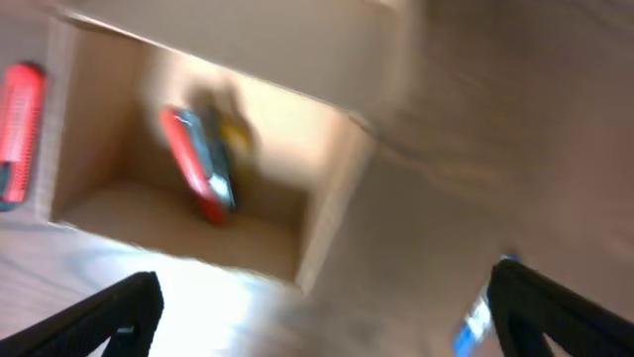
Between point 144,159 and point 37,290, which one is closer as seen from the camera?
point 144,159

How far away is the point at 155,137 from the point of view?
300 millimetres

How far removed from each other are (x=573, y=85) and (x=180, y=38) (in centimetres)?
34.9

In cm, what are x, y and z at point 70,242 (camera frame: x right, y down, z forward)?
(-25.4, 6.8, 33.2)

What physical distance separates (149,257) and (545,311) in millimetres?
357

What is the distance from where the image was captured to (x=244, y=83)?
29.2 cm

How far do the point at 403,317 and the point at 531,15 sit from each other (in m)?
0.338

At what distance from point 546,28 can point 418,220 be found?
0.703 feet

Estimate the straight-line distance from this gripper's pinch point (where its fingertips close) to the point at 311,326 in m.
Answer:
0.316

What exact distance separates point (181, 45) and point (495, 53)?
0.270 meters

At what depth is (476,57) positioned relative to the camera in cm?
29.4

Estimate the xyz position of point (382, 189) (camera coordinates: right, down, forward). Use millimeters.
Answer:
(70, 13, 330)

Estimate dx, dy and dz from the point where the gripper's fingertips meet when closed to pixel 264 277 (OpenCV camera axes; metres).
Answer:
(-0.038, 0.041, 0.149)

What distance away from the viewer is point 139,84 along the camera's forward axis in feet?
0.920

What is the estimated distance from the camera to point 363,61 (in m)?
0.223

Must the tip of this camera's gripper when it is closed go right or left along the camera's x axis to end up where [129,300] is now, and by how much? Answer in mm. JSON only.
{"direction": "left", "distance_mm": 46}

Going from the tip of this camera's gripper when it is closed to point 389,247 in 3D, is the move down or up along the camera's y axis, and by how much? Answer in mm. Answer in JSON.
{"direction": "down", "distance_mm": 42}

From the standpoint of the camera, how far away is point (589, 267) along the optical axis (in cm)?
37.2

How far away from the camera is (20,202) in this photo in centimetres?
31.4

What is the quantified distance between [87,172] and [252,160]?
0.133 m

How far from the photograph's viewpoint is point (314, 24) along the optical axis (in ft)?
0.751

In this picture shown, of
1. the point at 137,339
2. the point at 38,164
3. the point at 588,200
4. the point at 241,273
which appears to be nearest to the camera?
the point at 137,339

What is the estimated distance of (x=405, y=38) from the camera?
28.7 cm

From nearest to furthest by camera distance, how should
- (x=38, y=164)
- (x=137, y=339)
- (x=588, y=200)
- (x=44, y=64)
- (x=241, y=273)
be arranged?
(x=137, y=339) < (x=241, y=273) < (x=44, y=64) < (x=38, y=164) < (x=588, y=200)

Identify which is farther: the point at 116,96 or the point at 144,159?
the point at 144,159

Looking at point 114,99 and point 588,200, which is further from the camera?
point 588,200

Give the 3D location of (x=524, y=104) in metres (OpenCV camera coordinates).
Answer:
(0.205, -0.070, 0.310)
